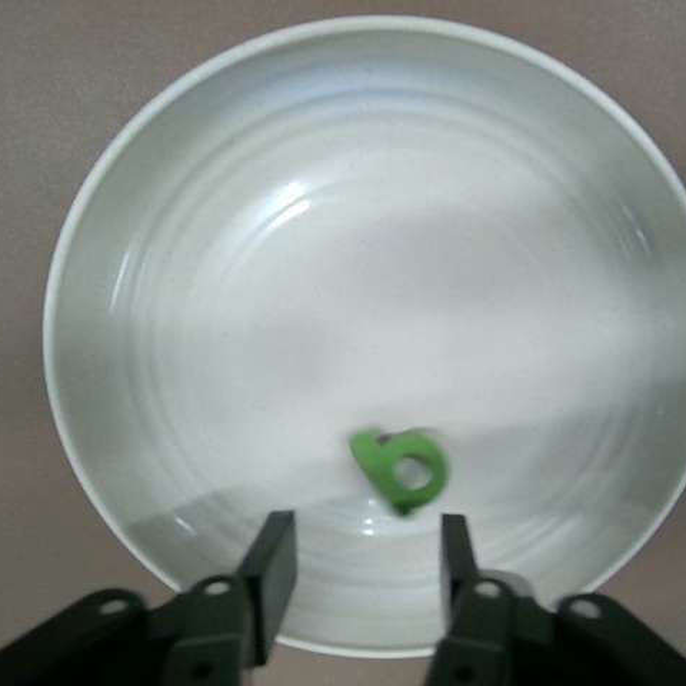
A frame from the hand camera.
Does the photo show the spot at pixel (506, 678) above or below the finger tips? The spot at pixel (506, 678) appears below the finger tips in the photo.
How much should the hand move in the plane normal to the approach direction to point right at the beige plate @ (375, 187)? You'd move 0.1 in to the right and 4.2 in up.
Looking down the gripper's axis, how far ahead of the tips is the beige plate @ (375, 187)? 0.5 in more.
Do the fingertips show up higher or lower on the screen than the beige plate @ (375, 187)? In the shot, the fingertips appear lower than the beige plate @ (375, 187).
